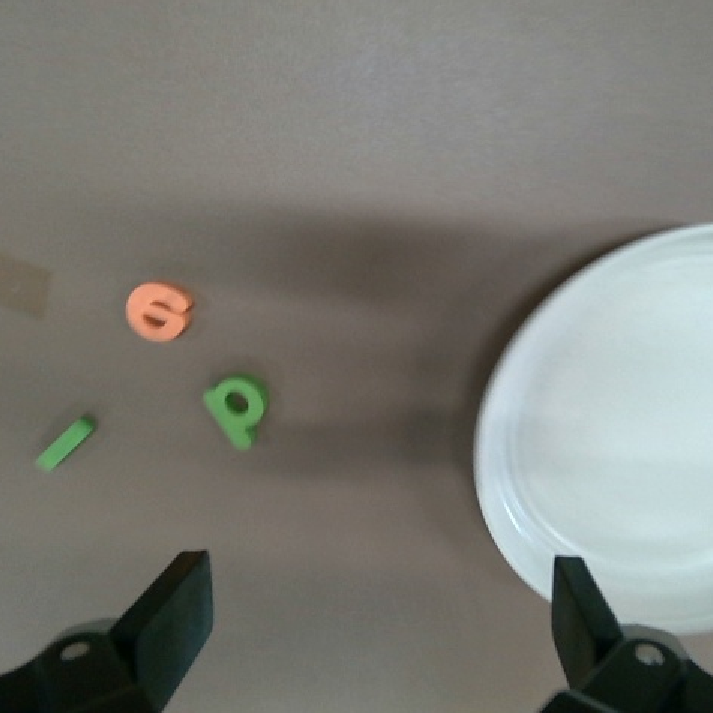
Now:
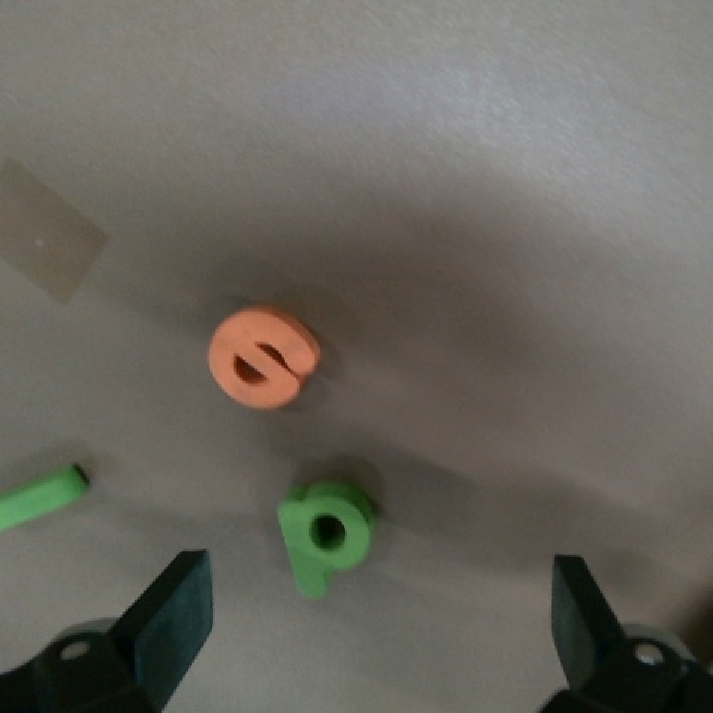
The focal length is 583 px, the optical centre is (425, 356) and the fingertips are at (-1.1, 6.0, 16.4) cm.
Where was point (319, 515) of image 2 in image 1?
[227, 393]
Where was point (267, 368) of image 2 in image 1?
[162, 315]
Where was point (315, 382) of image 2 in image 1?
[196, 315]
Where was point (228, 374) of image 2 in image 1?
[142, 327]
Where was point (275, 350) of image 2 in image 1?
[162, 303]
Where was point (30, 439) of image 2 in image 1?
[52, 408]
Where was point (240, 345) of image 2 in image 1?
[142, 308]
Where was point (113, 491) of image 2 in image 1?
[110, 423]
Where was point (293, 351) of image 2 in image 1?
[173, 301]
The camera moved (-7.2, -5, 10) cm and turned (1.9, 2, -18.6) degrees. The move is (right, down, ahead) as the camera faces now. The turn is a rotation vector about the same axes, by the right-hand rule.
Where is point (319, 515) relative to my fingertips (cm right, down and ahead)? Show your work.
Match in image 1: (227, 393)
Lens distortion: small
With the camera's turn undone = (227, 393) rotated by (-1.9, -2, 18.6) degrees = (200, 343)
Disparity in y = 343 − 515 = -172 px
Pixels from centre = 343 − 356 = -13 px
Depth = (focal length × move down − pixels from centre × move ahead) / disparity = (583 × (-5) − (-13) × 10) / (-172) = (-2915 − (-130)) / (-172) = -2785 / (-172) = 16.2 cm
Right of the camera = (x − centre x) × depth / focal length = (319 − 425) × 16.2 / 583 = -2.9 cm
Down from the camera = (y − centre y) × depth / focal length = (515 − 356) × 16.2 / 583 = 4.4 cm
From the fingertips = (right, down, depth) − fingertips = (-2.9, 4.4, 16.2) − (-1.1, 6.0, 16.4) = (-1.8, -1.6, -0.2) cm
Between the fingers? maybe
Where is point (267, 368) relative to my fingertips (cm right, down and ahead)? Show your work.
Match in image 1: (162, 315)
Lens distortion: small
With the camera's turn undone = (162, 315) rotated by (-1.9, -2, 18.6) degrees = (163, 248)
Disparity in y = 248 − 368 = -120 px
Pixels from centre = 248 − 356 = -108 px
Depth = (focal length × move down − pixels from centre × move ahead) / disparity = (583 × (-5) − (-108) × 10) / (-120) = (-2915 − (-1080)) / (-120) = -1835 / (-120) = 15.3 cm
Right of the camera = (x − centre x) × depth / focal length = (267 − 425) × 15.3 / 583 = -4.1 cm
Down from the camera = (y − centre y) × depth / focal length = (368 − 356) × 15.3 / 583 = 0.3 cm
From the fingertips = (right, down, depth) − fingertips = (-4.1, 0.3, 15.3) − (-1.1, 6.0, 16.4) = (-3.0, -5.7, -1.1) cm
Between the fingers? no
